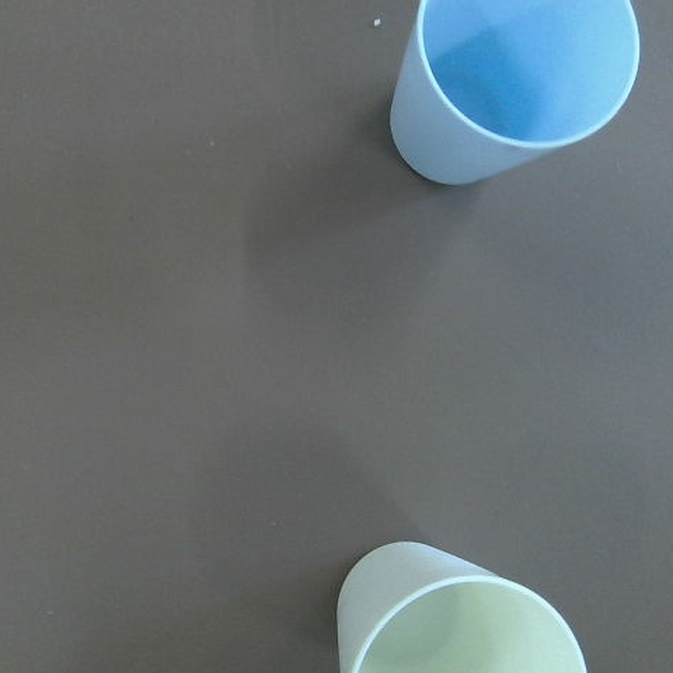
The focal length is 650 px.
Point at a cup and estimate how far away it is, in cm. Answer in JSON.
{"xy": [508, 80], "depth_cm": 27.7}
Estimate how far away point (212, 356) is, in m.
0.276
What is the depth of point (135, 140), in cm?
27.8
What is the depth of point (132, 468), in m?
0.270
